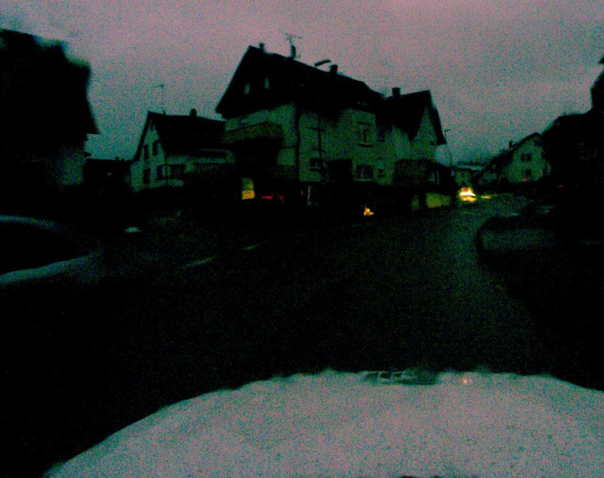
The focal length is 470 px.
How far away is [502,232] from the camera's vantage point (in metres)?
14.1

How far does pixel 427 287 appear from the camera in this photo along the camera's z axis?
7451 mm

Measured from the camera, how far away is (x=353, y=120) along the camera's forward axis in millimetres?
32915

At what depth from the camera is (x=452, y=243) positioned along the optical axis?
13297mm

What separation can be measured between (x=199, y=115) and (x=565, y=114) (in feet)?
129

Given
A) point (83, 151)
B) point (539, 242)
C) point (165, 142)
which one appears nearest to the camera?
point (539, 242)

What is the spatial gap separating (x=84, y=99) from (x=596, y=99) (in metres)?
24.9

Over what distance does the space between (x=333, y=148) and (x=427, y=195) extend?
1220 centimetres

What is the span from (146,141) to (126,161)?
12608 mm

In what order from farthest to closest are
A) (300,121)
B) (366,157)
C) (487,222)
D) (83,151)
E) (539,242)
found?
(366,157) → (300,121) → (83,151) → (487,222) → (539,242)

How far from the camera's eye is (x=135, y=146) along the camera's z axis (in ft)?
180

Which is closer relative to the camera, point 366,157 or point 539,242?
point 539,242

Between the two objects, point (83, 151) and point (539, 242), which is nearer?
point (539, 242)

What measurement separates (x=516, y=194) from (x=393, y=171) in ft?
121

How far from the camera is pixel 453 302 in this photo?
647 centimetres

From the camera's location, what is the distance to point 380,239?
14717 millimetres

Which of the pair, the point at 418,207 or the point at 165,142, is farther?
the point at 165,142

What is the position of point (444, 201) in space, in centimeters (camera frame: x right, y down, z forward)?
(1484, -367, 4676)

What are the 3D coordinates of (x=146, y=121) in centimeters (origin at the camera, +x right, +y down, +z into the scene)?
(-1571, -1231, 5323)

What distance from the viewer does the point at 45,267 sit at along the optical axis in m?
4.70

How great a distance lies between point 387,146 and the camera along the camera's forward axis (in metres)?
37.9

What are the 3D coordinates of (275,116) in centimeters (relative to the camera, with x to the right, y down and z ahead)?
(-161, -817, 3250)

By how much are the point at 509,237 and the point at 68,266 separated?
38.0 feet
